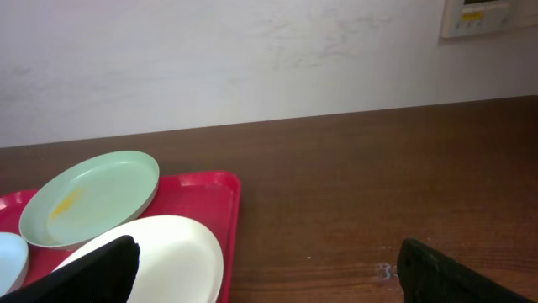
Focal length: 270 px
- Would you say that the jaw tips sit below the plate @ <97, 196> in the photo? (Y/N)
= Y
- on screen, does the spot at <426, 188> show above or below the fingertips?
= above
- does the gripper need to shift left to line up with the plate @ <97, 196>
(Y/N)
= Y
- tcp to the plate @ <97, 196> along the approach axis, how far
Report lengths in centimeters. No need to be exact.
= 28
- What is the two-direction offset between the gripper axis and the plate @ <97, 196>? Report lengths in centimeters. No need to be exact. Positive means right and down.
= [-26, 17]
